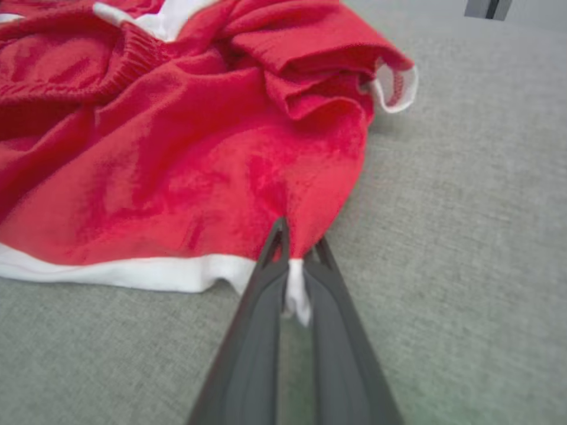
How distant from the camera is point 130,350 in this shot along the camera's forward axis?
0.323 ft

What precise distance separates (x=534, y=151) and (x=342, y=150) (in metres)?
0.088

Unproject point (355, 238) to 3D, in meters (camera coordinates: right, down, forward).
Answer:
(0.027, 0.010, 0.107)

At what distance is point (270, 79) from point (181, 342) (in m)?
0.107

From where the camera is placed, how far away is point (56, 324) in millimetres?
108

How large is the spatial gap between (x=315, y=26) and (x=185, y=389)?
0.480ft

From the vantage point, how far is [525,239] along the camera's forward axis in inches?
3.84

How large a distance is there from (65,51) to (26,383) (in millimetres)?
143

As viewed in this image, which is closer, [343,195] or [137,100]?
[343,195]

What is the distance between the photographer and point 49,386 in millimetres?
97

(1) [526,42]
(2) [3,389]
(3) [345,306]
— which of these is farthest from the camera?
(1) [526,42]

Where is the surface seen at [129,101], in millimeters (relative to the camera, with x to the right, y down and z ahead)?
(-65, -47, 123)

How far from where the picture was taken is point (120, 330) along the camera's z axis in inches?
4.05

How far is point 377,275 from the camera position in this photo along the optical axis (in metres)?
0.098

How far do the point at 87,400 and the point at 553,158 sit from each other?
202mm

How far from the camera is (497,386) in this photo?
0.076 m

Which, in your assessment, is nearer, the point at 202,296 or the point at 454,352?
the point at 454,352

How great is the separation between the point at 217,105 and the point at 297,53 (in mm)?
41

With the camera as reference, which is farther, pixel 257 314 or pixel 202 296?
pixel 202 296

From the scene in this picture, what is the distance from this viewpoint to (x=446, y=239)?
0.334ft

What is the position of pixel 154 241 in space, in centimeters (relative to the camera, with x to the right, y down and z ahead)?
(-5.1, 1.2, 11.7)

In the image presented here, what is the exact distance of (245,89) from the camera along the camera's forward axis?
0.128 meters

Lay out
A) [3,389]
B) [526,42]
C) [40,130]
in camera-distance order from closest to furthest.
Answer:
[3,389] → [40,130] → [526,42]
